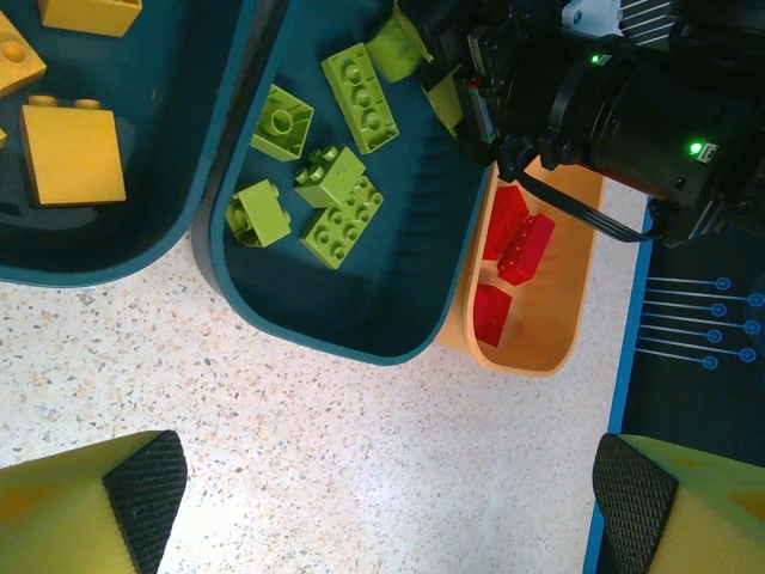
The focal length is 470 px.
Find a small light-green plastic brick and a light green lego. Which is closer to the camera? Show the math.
Small light-green plastic brick: at (328, 179), depth ≈ 27.4 cm
Light green lego: at (349, 71), depth ≈ 30.1 cm
Comparison: 27.4 < 30.1
Answer: small light-green plastic brick
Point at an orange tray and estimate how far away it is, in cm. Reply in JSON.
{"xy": [534, 347], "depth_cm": 43.1}
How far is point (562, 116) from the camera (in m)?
0.212
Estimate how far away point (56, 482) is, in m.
0.069
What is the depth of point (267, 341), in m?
0.295
